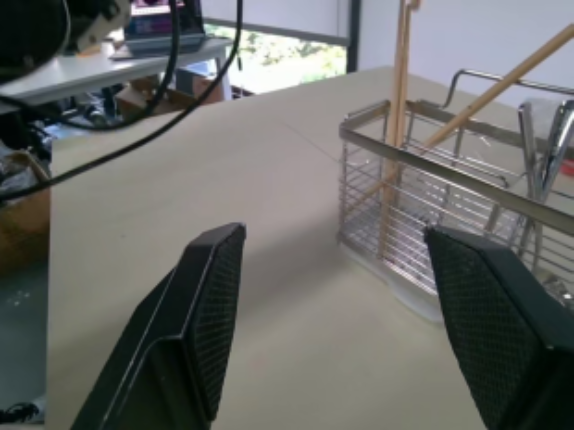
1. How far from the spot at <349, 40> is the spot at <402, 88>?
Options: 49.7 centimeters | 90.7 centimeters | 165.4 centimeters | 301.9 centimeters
90.7 centimeters
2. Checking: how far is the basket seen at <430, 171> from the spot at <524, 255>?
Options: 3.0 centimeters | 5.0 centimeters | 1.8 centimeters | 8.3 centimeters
8.3 centimeters
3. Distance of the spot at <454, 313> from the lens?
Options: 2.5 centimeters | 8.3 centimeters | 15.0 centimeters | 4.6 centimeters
8.3 centimeters
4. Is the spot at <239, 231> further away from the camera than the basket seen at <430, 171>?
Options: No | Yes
No
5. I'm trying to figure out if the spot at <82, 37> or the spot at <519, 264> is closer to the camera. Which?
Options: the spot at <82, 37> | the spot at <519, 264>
the spot at <519, 264>
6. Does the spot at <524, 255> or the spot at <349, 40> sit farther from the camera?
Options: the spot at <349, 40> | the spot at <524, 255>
the spot at <349, 40>
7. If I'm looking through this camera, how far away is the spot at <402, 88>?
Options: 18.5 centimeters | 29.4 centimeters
29.4 centimeters
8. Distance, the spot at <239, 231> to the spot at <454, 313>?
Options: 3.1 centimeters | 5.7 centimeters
5.7 centimeters
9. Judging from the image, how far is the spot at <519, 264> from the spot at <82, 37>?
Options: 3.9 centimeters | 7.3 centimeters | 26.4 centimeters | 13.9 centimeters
26.4 centimeters
